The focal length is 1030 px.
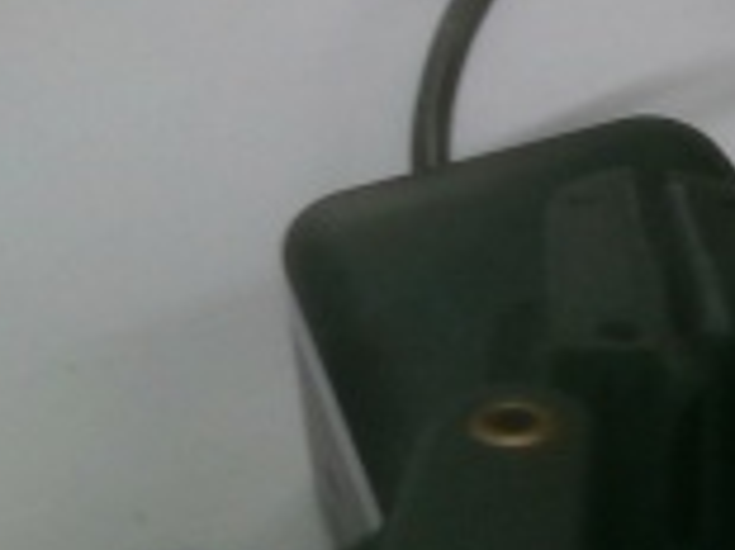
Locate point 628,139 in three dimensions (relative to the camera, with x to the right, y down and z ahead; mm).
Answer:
(32, -16, 122)

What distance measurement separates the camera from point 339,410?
0.303 ft

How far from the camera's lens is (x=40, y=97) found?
228 mm

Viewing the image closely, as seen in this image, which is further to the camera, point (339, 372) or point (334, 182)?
point (334, 182)

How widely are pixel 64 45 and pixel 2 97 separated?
2.0 centimetres

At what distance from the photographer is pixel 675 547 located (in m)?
0.076

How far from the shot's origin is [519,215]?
11.8 cm

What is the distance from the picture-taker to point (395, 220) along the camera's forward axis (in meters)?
0.124

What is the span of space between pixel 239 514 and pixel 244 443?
12 millimetres

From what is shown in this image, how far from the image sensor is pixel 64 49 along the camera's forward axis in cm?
23.8

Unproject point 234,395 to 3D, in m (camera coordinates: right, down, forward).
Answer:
(-0.021, 0.020, 0.179)

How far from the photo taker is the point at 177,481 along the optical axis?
0.170m

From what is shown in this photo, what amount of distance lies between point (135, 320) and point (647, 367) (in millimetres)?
129

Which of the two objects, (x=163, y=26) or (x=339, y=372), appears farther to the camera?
(x=163, y=26)

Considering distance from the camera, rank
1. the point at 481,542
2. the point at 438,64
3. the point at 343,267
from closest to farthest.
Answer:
1. the point at 481,542
2. the point at 343,267
3. the point at 438,64

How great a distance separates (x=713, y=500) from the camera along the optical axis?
77mm

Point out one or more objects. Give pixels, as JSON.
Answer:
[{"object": "block", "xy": [542, 272]}]
